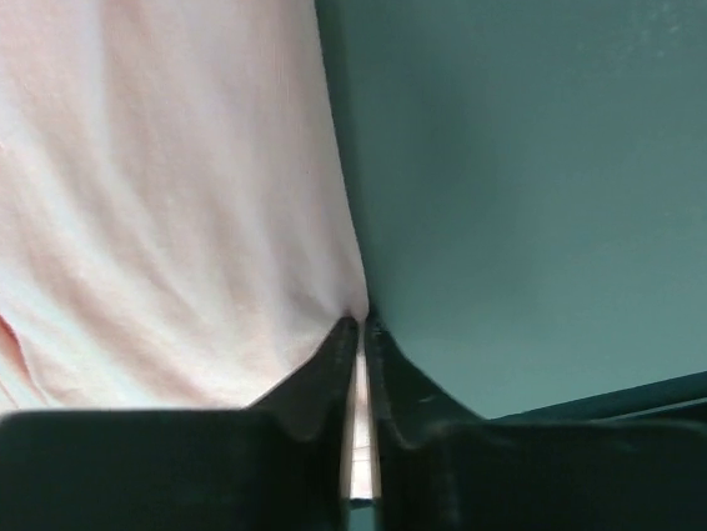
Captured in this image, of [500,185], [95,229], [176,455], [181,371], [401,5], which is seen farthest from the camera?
[181,371]

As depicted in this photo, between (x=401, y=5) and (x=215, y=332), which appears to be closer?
(x=401, y=5)

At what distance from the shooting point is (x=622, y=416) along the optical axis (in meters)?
0.16

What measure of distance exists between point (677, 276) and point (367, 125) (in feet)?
0.29

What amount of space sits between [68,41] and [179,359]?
0.332 feet

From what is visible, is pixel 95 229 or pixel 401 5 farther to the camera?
pixel 95 229

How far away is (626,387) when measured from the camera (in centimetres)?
15.5

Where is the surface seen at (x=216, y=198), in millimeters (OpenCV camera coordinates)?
(-36, -18, 128)

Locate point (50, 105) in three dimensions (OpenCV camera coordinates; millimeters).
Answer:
(-75, -39, 120)

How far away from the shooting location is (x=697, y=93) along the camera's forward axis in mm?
97

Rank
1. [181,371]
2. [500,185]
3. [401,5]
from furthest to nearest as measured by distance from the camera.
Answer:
[181,371] > [500,185] > [401,5]

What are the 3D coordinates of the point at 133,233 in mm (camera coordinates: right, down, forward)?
(-63, -9, 139)

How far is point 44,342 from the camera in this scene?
0.554 ft

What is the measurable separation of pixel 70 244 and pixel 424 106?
11.0 cm

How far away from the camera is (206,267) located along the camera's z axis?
0.14 meters

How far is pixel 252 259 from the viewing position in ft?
0.46

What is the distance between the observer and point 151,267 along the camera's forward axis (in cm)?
14.6

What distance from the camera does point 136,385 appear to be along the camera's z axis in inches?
6.98

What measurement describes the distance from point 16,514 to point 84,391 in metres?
0.17

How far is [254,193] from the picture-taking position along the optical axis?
0.13 m

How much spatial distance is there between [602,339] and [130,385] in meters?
0.16

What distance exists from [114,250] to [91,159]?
0.095ft
